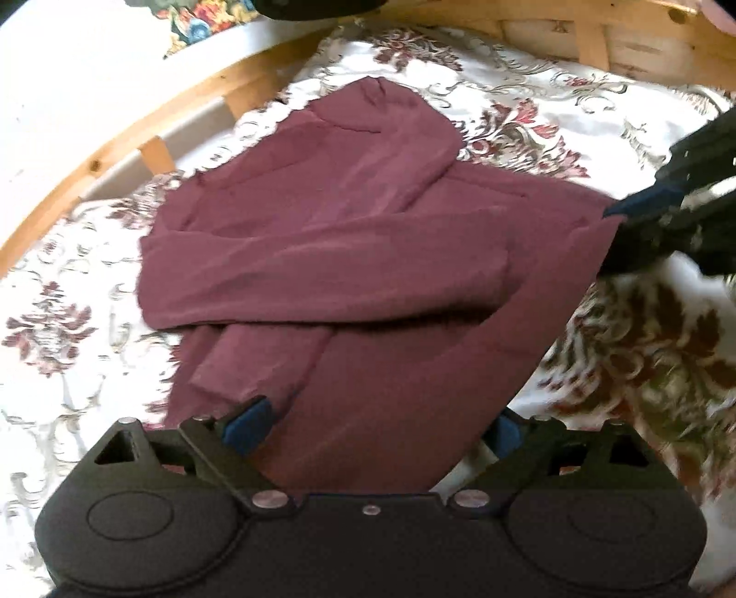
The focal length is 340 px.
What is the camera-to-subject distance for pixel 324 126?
1.406 ft

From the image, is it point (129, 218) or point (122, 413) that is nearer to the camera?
point (122, 413)

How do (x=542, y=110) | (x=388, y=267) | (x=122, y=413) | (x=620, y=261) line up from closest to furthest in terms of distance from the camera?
(x=620, y=261)
(x=388, y=267)
(x=122, y=413)
(x=542, y=110)

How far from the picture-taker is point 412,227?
236 mm

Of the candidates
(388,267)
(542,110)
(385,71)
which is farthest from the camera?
(385,71)

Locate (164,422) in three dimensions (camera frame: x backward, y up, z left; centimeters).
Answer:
(-22.1, -8.0, 15.9)

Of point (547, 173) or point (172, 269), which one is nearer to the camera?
point (547, 173)

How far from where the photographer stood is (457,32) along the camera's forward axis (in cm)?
45.4

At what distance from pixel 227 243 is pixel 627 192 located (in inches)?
15.65

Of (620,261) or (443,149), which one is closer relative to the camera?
(620,261)

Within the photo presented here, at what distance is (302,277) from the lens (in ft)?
0.803

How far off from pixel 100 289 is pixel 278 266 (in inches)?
13.78

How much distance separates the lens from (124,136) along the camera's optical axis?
17.42 inches

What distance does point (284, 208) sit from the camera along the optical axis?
1.226 feet

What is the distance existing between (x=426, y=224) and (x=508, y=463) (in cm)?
18.8

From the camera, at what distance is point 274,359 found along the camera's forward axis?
22.4cm

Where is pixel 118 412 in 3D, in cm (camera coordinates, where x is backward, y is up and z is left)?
(-25.4, -9.0, 24.3)

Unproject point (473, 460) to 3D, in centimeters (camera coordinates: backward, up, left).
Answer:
(-14.8, -6.7, -4.7)

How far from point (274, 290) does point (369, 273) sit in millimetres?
74

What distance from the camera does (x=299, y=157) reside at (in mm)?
414

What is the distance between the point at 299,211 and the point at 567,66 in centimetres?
45.1

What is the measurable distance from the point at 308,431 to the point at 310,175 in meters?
0.314

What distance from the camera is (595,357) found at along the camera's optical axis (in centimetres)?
16.3
